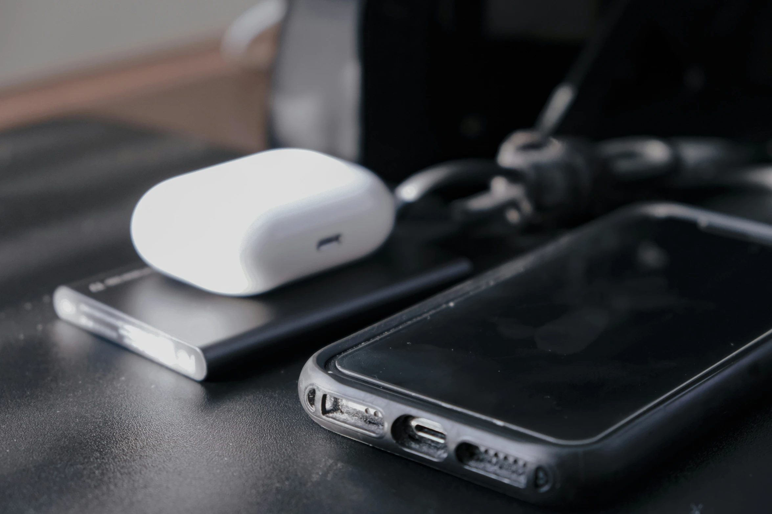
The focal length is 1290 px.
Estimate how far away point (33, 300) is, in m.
0.407
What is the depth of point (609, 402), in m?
0.302
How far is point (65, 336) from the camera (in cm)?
37.9
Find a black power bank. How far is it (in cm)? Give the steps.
Pixel: (252, 319)
Edges: (63, 319), (471, 270)
Size in pixels = √((471 - 63)² + (319 - 270)²) = 411 px
Physical size ≈ 11.8 cm
Depth = focal length × physical size / size in pixels = 1290 × 11.8 / 411 = 37.0 cm
